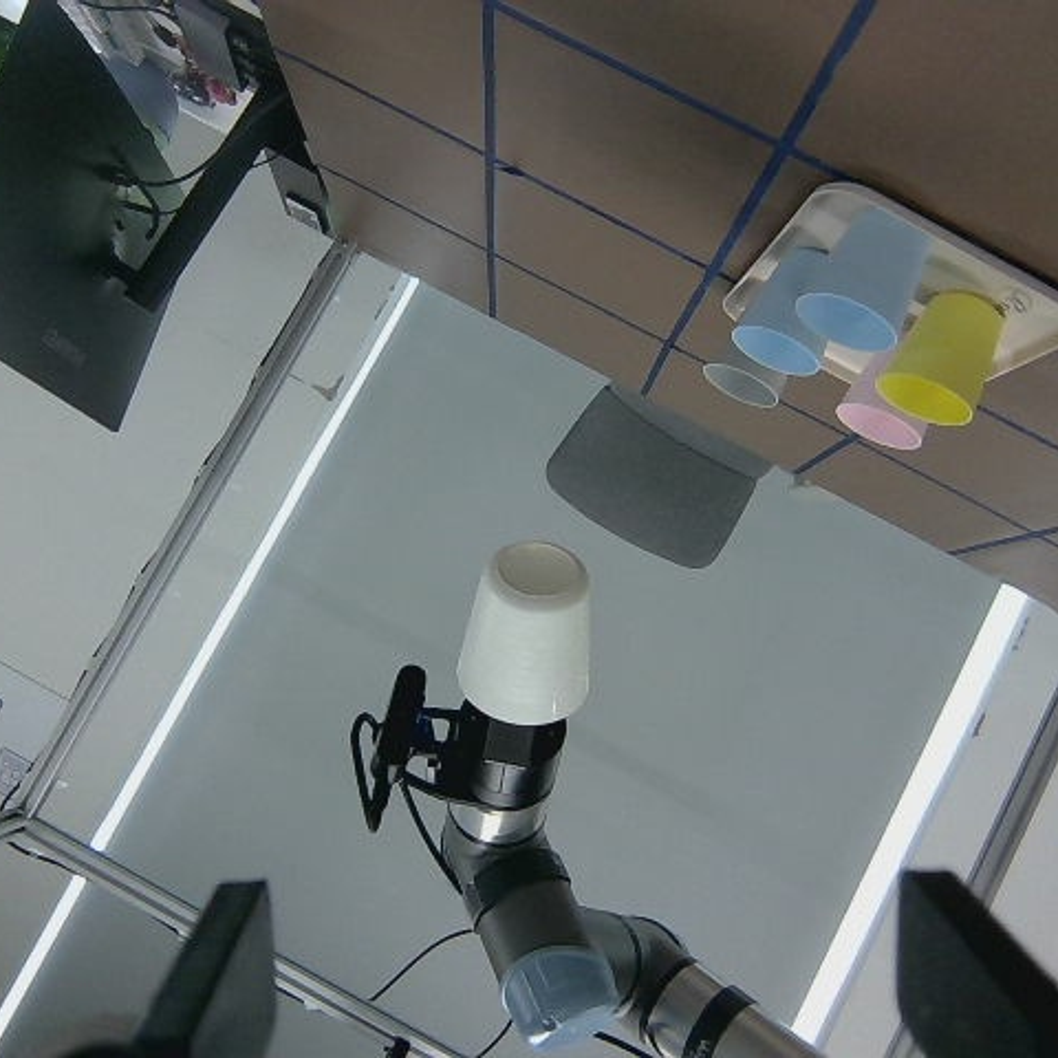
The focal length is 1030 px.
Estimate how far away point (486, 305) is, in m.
1.39
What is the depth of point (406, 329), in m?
2.61
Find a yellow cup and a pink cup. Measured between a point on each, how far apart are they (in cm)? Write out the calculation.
Yellow cup: pixel (942, 364), depth ≈ 75.9 cm
Pink cup: pixel (862, 408), depth ≈ 86.4 cm
Difference in the image plane ≈ 3.0 cm
Depth difference = 86.4 − 75.9 = 10.5 cm
Straight-line distance = √(difference in the image plane² + depth difference²) = √(3.0² + 10.5²) = 10.9 cm
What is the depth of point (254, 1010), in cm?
13.6
